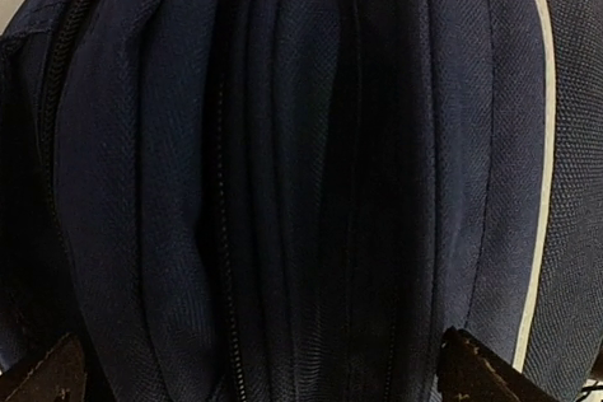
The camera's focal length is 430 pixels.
pre-approach fingertip alignment for the bag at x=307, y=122: Right 8 mm, then up 52 mm
TCP approach distance the bag: 18 mm
